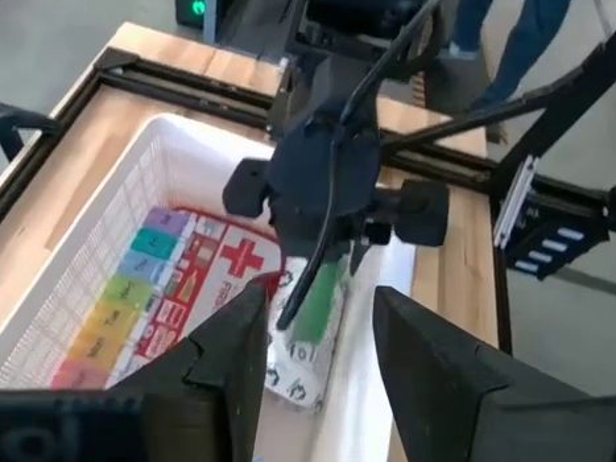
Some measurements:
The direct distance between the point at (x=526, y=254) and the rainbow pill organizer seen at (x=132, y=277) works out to 74.2 cm.
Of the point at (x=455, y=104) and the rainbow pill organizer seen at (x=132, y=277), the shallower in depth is the rainbow pill organizer seen at (x=132, y=277).
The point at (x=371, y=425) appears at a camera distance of 34.9 cm.
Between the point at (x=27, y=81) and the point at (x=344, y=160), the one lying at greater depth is the point at (x=27, y=81).
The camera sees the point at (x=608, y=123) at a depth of 249.6 cm.
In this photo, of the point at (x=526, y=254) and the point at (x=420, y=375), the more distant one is the point at (x=526, y=254).
